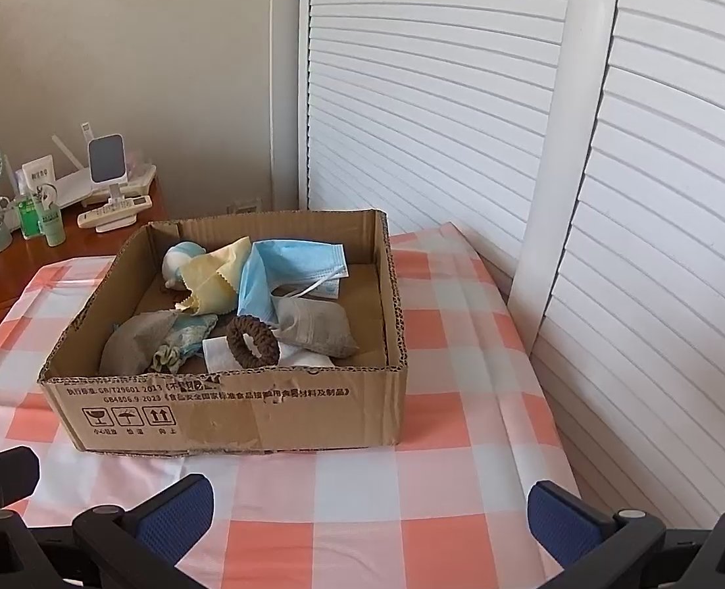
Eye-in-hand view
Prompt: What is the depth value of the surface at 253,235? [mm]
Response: 498 mm

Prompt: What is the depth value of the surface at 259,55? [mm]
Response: 978 mm

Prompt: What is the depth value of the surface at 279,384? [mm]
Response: 289 mm

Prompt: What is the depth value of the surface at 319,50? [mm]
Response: 904 mm

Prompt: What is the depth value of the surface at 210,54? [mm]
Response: 930 mm

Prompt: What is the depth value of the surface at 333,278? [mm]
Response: 451 mm

